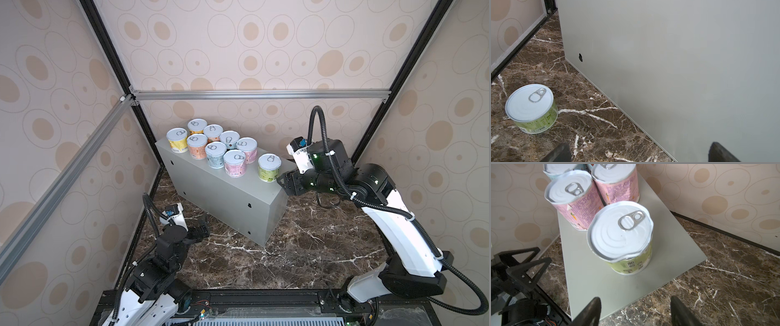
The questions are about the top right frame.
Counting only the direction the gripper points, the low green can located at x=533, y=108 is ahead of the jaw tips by 0.147m.
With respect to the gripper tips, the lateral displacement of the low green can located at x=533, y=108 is 0.196m to the left.
